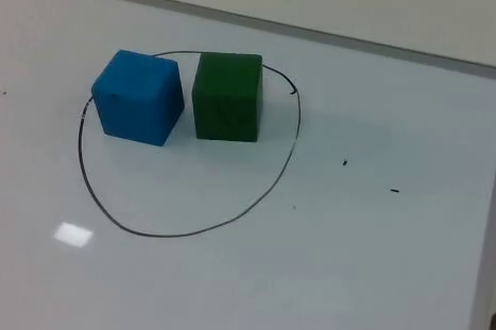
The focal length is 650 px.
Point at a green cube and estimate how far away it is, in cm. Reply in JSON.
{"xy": [228, 97], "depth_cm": 47.4}
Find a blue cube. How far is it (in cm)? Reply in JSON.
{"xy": [138, 99], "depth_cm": 47.5}
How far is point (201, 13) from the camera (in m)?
0.634
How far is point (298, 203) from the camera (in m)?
0.475
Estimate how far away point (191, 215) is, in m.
0.466
